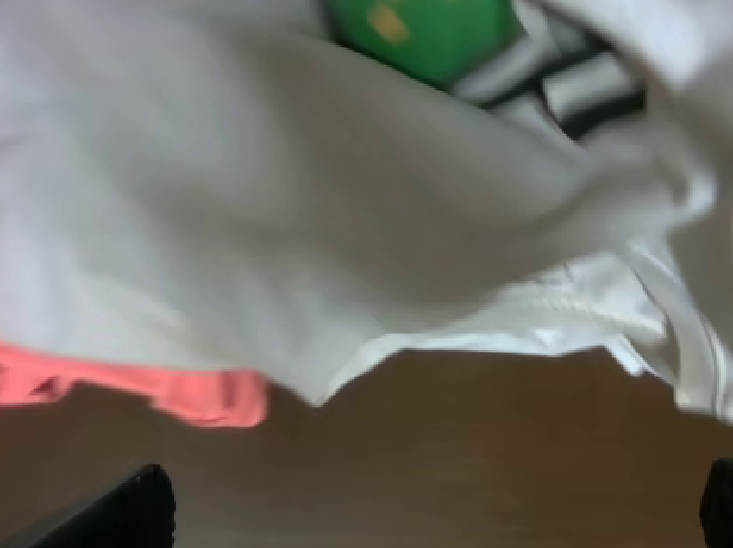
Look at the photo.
Is the white fabric near (56, 211) leftward or rightward of the gripper?
=> left
How far is it, along the gripper's heading, from the fingertips to the white fabric near (56, 211), in centimetres? A rough figure will do.
=> about 13 centimetres
